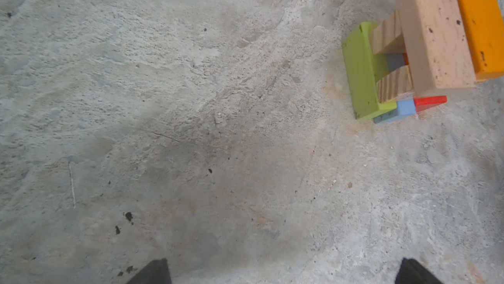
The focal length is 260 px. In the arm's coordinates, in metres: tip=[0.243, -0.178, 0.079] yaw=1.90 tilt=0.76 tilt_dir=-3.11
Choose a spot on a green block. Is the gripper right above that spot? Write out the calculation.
Green block: at (367, 68)
Spot straight below the gripper: (249, 241)
Gap right in the picture ≈ 0.075 m
Gap up in the picture ≈ 0.105 m
Picture right, in the arm's axes = (cos(yaw), sin(yaw)) = (cos(1.90), sin(1.90)) = (-0.323, 0.946)
Picture up, in the arm's axes = (-sin(yaw), cos(yaw)) = (-0.946, -0.323)
Move = gap right × picture right + gap up × picture up = 0.075 × (-0.323, 0.946) + 0.105 × (-0.946, -0.323) = (-0.124, 0.037) m
Target = tip + move = (0.243, -0.178) + (-0.124, 0.037) = (0.119, -0.141) m
Length of the move = √((-0.124)² + 0.037²) = 0.129 m
Lined up (within 0.02 m)? 0.129 ≥ 0.02, so no
